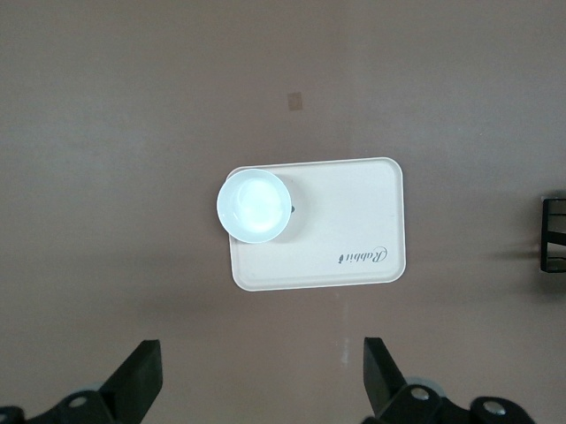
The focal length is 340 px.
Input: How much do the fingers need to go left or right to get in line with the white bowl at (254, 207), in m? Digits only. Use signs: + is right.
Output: -0.044
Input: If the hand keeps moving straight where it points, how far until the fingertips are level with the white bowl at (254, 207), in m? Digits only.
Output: 0.425
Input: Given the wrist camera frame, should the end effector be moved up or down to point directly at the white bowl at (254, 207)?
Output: up
